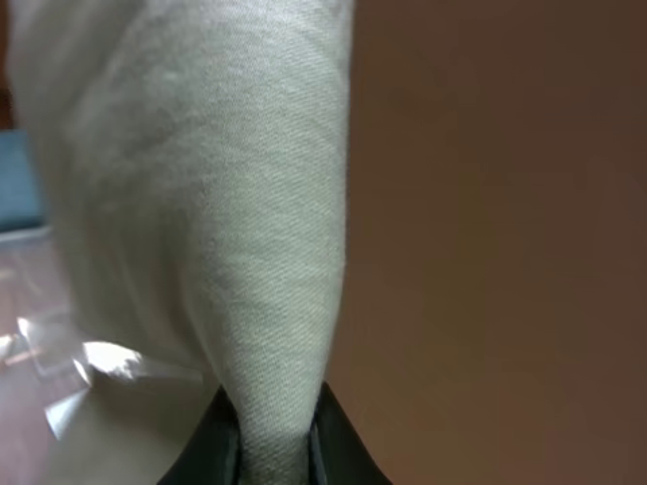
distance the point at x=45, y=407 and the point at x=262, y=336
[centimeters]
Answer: The straight-line distance between the point at x=45, y=407 and the point at x=262, y=336 is 47.2 cm.
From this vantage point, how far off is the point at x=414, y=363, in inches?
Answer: From where the picture was taken, the point at x=414, y=363 is about 13.2 in away.
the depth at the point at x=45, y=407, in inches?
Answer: Measured from the camera, the point at x=45, y=407 is 16.7 in away.
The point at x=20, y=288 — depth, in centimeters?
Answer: The range from the camera to the point at x=20, y=288 is 49.5 cm.
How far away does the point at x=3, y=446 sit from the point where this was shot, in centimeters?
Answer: Relative to the camera, the point at x=3, y=446 sits at a depth of 38.4 cm.
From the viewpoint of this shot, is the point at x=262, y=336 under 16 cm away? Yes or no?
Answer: yes
